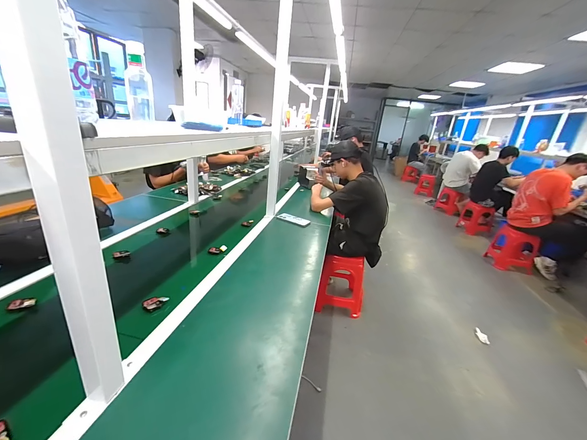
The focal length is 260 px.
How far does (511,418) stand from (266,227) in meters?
1.321

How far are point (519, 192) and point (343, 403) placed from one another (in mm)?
2029

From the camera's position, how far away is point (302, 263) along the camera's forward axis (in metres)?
1.228

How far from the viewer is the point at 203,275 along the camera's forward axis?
2.553ft

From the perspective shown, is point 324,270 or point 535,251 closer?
point 324,270

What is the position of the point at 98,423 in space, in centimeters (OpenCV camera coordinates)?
(-30.0, 31.5, 39.9)

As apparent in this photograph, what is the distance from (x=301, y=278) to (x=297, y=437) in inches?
23.37

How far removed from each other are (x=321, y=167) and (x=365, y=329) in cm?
101.8

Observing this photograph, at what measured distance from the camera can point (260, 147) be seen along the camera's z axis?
2.755 m

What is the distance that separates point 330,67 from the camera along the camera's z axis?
2.300 meters

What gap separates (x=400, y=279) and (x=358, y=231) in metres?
0.809

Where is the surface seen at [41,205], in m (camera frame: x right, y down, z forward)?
(-0.300, -0.018, 0.308)

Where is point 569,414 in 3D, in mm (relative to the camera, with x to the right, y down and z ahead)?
(1134, 798, 1055)

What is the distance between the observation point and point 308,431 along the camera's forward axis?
101.9 centimetres

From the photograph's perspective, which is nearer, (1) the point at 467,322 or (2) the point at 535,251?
(1) the point at 467,322

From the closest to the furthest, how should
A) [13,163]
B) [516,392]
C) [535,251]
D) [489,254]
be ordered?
[13,163] → [516,392] → [535,251] → [489,254]

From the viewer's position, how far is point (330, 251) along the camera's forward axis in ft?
5.127

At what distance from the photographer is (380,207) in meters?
1.461

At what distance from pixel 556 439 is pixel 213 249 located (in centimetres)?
149.9

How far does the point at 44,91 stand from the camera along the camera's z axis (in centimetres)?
26.7

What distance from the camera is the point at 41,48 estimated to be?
25.8 centimetres

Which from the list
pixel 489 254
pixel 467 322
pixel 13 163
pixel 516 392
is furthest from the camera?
pixel 489 254

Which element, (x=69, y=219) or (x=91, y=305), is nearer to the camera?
(x=69, y=219)
